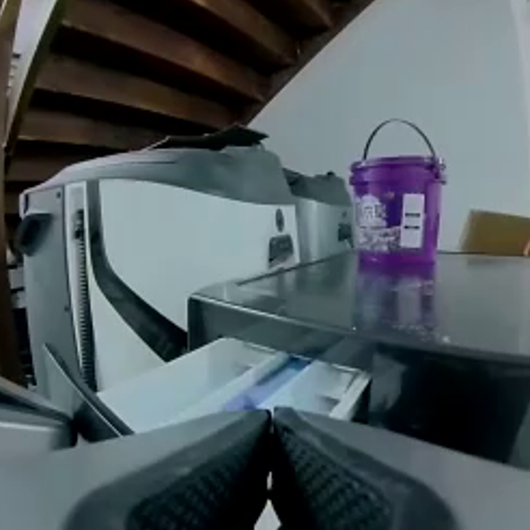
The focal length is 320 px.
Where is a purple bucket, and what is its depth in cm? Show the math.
Position in the image: (397, 199)
Opposite edges: (354, 193), (440, 193)
Apparent size = 440 - 354 = 86 px
Actual size: about 14.1 cm
Distance = focal length * actual size / apparent size = 320 * 14.1 / 86 = 52.5 cm
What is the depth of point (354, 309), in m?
0.271
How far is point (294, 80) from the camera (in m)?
1.722
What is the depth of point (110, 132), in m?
1.505
